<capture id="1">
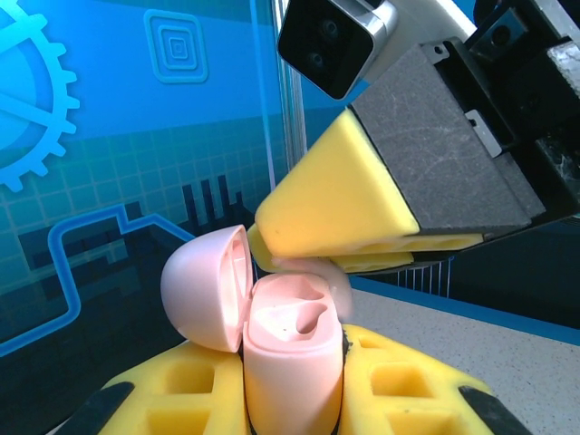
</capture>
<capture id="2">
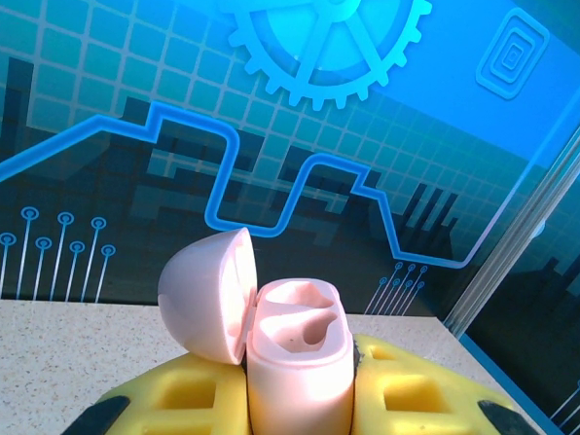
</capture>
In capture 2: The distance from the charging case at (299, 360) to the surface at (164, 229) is forty-nine centimetres.
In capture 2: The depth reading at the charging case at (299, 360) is six centimetres.
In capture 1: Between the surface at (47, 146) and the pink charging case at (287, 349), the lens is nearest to the pink charging case at (287, 349).
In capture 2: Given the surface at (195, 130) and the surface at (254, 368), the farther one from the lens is the surface at (195, 130).
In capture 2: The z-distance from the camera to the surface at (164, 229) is fifty-two centimetres.
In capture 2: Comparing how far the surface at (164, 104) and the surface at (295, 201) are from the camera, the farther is the surface at (295, 201).
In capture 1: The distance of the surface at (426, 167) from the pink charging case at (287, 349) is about five centimetres.
